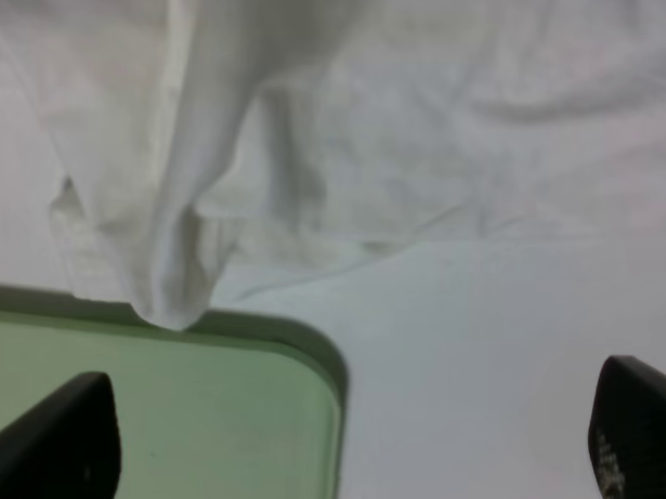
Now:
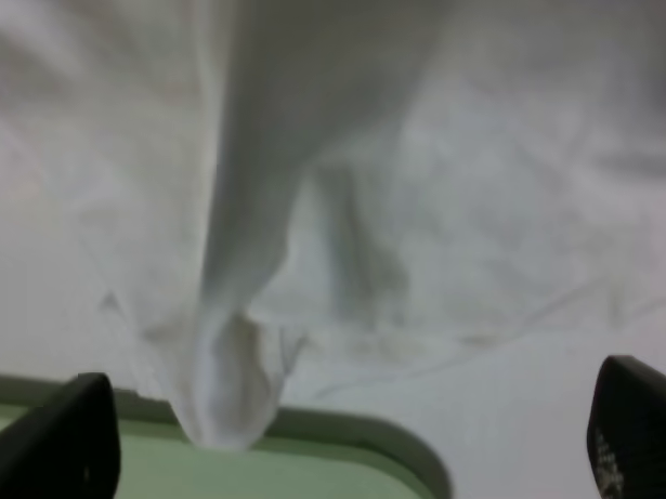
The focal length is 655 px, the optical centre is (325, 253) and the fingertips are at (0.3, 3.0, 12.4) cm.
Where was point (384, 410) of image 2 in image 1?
[296, 312]
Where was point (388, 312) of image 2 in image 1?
[309, 217]
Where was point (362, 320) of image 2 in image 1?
[290, 220]
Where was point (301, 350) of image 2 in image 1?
[231, 254]
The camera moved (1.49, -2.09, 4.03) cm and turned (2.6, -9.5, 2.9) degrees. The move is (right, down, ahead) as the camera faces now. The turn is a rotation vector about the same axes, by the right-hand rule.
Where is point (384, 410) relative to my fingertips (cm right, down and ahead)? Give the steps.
Same point in image 1: (296, 312)
Lens distortion: small
Corrected for the turn = (296, 312) rotated by (-2.6, 9.5, -2.9) degrees = (409, 341)
Parallax in y = 341 − 410 = -69 px
Pixels from centre = 341 − 253 = 88 px
Depth = (focal length × move down − pixels from centre × move ahead) / parallax = (655 × (-2.09) − 88 × 4.03) / (-69) = (-1368.95 − 354.64) / (-69) = -1723.59 / (-69) = 25.0 cm
Right of the camera = (x − centre x) × depth / focal length = (384 − 325) × 25.0 / 655 = 2.3 cm
Down from the camera = (y − centre y) × depth / focal length = (410 − 253) × 25.0 / 655 = 6.0 cm
Offset = (right, down, depth) − fingertips = (2.3, 6.0, 25.0) − (0.3, 3.0, 12.4) = (2.0, 3.0, 12.6) cm
Would closing now pinch that exact spot? no
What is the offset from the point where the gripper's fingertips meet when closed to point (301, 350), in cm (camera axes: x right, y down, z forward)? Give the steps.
Same point in image 1: (231, 254)
Lens distortion: small
Corrected for the turn = (231, 254) rotated by (-2.6, 9.5, -2.9) degrees = (341, 286)
Parallax in y = 286 − 350 = -64 px
Pixels from centre = 286 − 253 = 33 px
Depth = (focal length × move down − pixels from centre × move ahead) / parallax = (655 × (-2.09) − 33 × 4.03) / (-64) = (-1368.95 − 132.99) / (-64) = -1501.94 / (-64) = 23.5 cm
Right of the camera = (x − centre x) × depth / focal length = (301 − 325) × 23.5 / 655 = -0.9 cm
Down from the camera = (y − centre y) × depth / focal length = (350 − 253) × 23.5 / 655 = 3.5 cm
Offset = (right, down, depth) − fingertips = (-0.9, 3.5, 23.5) − (0.3, 3.0, 12.4) = (-1.2, 0.5, 11.1) cm
Would closing now pinch that exact spot? no
